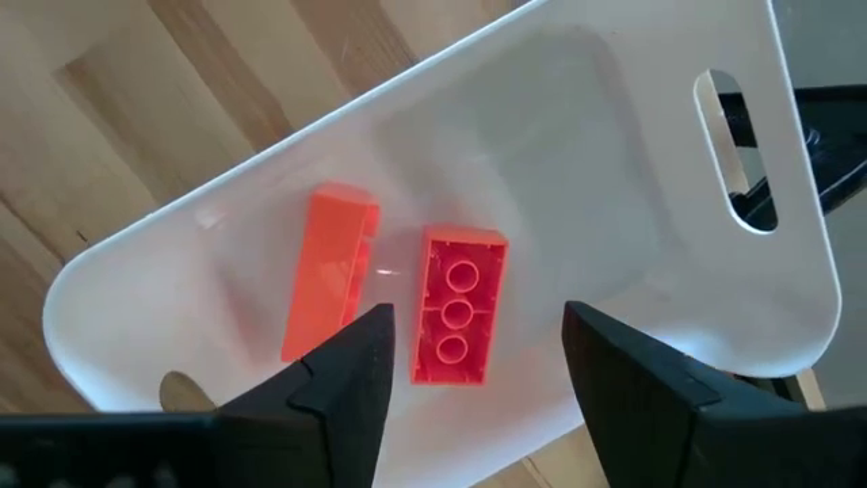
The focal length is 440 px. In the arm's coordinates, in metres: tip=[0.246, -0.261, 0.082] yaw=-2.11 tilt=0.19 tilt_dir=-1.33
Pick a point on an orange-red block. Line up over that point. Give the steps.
Orange-red block: at (344, 209)
Going straight down, the gripper lands at: (446, 255)
Gap right in the picture ≈ -0.037 m
Gap up in the picture ≈ 0.020 m
Picture right, in the arm's axes = (cos(yaw), sin(yaw)) = (cos(-2.11), sin(-2.11)) = (-0.513, -0.858)
Picture up, in the arm's axes = (-sin(yaw), cos(yaw)) = (0.858, -0.513)
Move = gap right × picture right + gap up × picture up = -0.037 × (-0.513, -0.858) + 0.020 × (0.858, -0.513) = (0.036, 0.021) m
New position = tip + move = (0.246, -0.261) + (0.036, 0.021) = (0.282, -0.240) m
Distance to move = √(0.036² + 0.021²) = 0.042 m
Lined up already (within 0.02 m)? 0.042 ≥ 0.02, so no
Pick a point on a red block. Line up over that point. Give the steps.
Red block: at (465, 250)
Going straight down, the gripper lands at: (446, 255)
Gap right in the picture ≈ 0.008 m
Gap up in the picture ≈ 0.001 m
Picture right, in the arm's axes = (cos(yaw), sin(yaw)) = (cos(-2.11), sin(-2.11)) = (-0.513, -0.858)
Picture up, in the arm's axes = (-sin(yaw), cos(yaw)) = (0.858, -0.513)
Move = gap right × picture right + gap up × picture up = 0.008 × (-0.513, -0.858) + 0.001 × (0.858, -0.513) = (-0.003, -0.007) m
New position = tip + move = (0.246, -0.261) + (-0.003, -0.007) = (0.243, -0.268) m
Distance to move = √((-0.003)² + (-0.007)²) = 0.008 m
Lined up already (within 0.02 m)? 0.008 < 0.02, so yes
